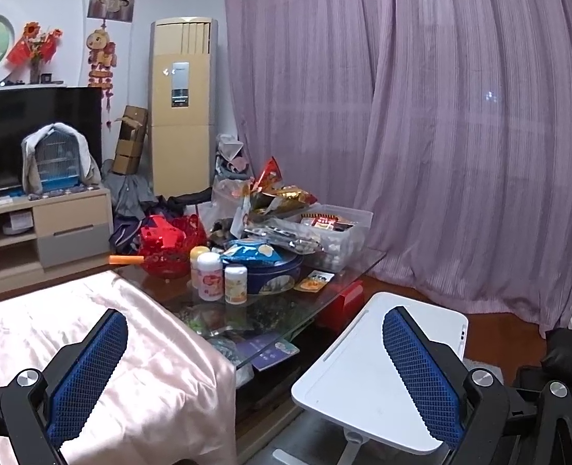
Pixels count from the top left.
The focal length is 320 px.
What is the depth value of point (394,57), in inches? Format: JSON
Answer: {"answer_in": 58.5}
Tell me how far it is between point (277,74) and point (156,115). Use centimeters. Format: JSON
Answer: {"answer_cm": 88.6}
